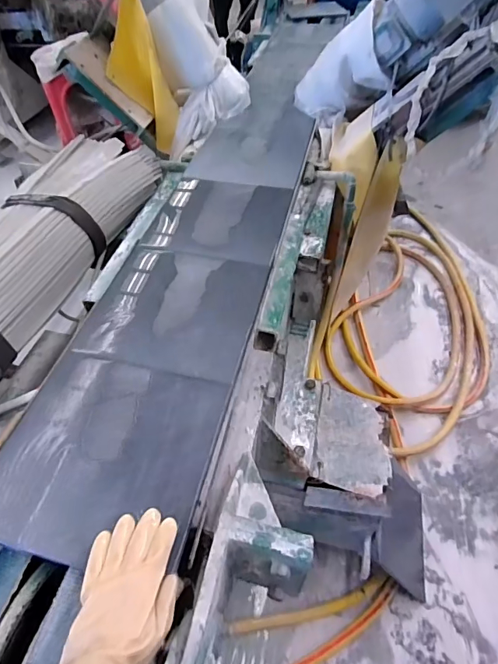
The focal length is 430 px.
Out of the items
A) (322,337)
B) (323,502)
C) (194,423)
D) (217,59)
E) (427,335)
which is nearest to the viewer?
(194,423)

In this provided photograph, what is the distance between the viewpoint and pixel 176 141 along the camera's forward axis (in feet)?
4.400

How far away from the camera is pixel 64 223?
3.349ft

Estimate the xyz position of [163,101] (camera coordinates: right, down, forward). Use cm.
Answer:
(-26.0, -69.5, 127.7)

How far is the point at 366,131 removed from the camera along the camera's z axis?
3.784ft

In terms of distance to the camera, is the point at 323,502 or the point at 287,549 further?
the point at 323,502

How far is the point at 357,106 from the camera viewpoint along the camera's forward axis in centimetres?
127.8

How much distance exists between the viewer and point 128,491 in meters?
0.585

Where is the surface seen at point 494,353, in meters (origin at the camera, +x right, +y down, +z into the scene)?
(0.927, 0.078, 1.715)

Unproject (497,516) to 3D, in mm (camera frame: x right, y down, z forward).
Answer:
(717, 533, 1321)

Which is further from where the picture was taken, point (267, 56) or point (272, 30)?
point (272, 30)

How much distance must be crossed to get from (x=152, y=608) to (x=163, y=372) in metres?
0.342

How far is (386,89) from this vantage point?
1192 millimetres

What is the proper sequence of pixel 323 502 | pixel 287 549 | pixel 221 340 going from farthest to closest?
1. pixel 323 502
2. pixel 221 340
3. pixel 287 549

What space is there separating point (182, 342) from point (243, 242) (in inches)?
11.86

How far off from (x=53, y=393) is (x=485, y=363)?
1.548m

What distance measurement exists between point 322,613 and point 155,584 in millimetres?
848

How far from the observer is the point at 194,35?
4.114 ft

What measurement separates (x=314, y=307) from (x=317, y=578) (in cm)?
72.4

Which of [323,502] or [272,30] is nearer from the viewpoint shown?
[323,502]

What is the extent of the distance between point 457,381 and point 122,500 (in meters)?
1.372

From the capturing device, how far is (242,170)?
1.131 meters

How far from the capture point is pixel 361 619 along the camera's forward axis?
113.5cm
